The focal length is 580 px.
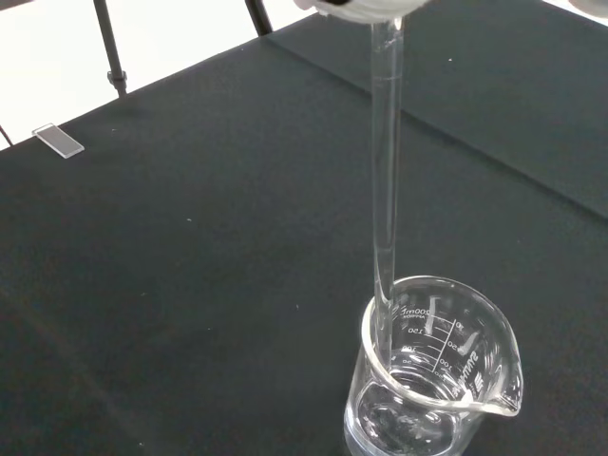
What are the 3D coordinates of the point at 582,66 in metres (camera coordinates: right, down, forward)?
(0.300, -0.177, 0.637)

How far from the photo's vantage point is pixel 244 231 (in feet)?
1.395

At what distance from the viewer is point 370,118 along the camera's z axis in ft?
1.770

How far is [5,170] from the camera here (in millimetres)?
454

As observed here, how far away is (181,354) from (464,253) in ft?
0.697

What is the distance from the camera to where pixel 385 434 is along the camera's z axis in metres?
0.273

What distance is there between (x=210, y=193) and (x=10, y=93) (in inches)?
36.72

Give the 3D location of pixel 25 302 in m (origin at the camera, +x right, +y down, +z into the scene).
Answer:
(-0.177, 0.047, 0.369)

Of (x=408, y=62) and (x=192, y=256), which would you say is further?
(x=408, y=62)

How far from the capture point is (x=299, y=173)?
1.562ft

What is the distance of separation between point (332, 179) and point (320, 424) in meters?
0.212

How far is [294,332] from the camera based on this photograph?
36.6 centimetres

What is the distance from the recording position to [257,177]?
1.537 feet

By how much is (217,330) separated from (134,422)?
72mm

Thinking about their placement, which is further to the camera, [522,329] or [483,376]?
[522,329]

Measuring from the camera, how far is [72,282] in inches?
15.04

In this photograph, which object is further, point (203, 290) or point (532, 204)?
point (532, 204)
